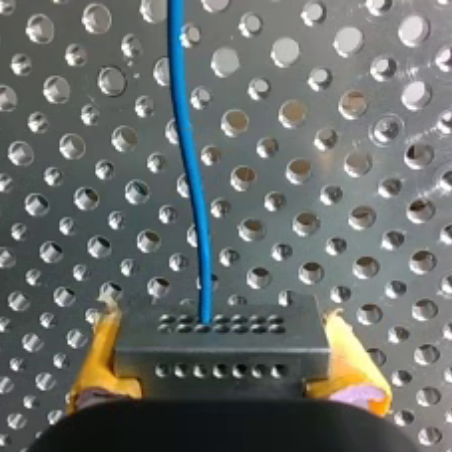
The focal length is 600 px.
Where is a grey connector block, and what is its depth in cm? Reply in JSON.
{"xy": [251, 355], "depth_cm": 11.2}
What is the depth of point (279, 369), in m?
0.114
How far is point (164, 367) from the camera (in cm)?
11.5
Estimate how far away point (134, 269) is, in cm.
23.9
